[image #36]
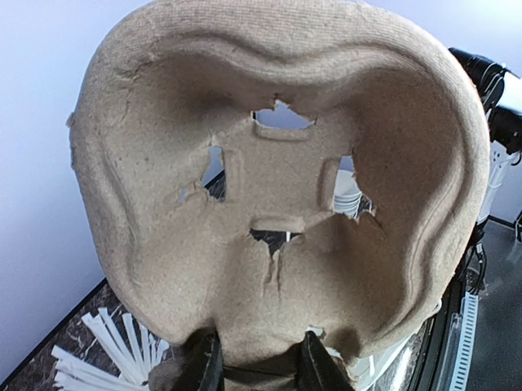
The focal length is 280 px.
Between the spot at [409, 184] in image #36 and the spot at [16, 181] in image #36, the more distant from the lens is the spot at [16, 181] in image #36.
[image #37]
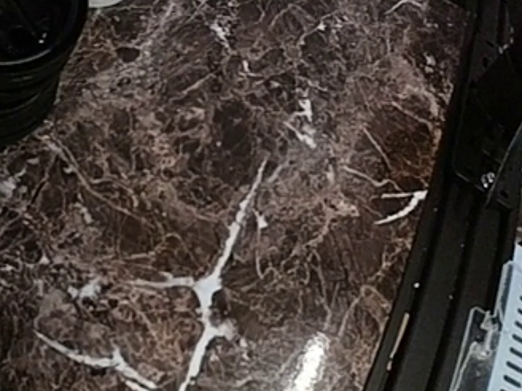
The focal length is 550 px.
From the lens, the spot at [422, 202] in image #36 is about six centimetres away.
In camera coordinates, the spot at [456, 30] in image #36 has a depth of fifty centimetres.
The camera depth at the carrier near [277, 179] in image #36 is ten centimetres.
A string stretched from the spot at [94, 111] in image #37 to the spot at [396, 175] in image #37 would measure twenty-two centimetres.
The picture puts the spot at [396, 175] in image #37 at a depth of forty centimetres.
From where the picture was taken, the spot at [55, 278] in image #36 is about fifty-one centimetres away.
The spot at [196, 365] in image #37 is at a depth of twenty-nine centimetres.
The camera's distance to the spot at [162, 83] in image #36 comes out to six centimetres.
